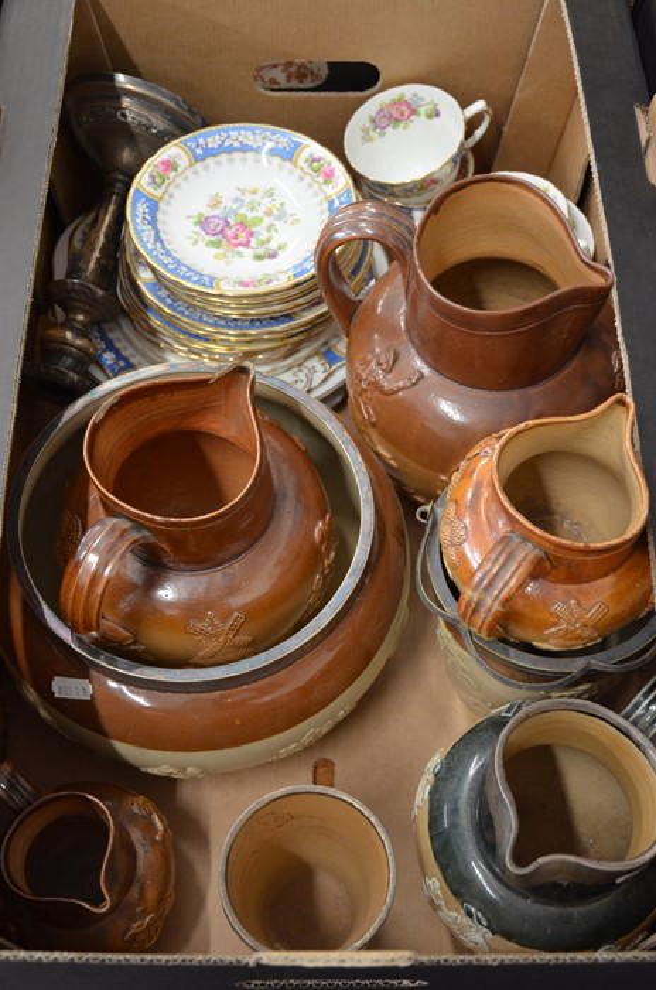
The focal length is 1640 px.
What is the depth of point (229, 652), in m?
0.905
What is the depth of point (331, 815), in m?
0.898
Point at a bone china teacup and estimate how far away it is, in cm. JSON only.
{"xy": [412, 140], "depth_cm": 112.8}
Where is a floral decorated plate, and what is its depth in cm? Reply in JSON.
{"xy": [143, 351], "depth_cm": 107.6}
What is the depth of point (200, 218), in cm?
108.1
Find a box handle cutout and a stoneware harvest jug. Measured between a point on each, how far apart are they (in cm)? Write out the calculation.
Box handle cutout: pixel (315, 77), depth ≈ 114.5 cm
Stoneware harvest jug: pixel (468, 324), depth ≈ 90.1 cm
Gap across the image ≈ 21.6 cm
Depth gap = 114.5 - 90.1 = 24.4 cm
Straight-line distance = √(gap across the image² + depth gap²) = √(21.6² + 24.4²) = 32.6 cm
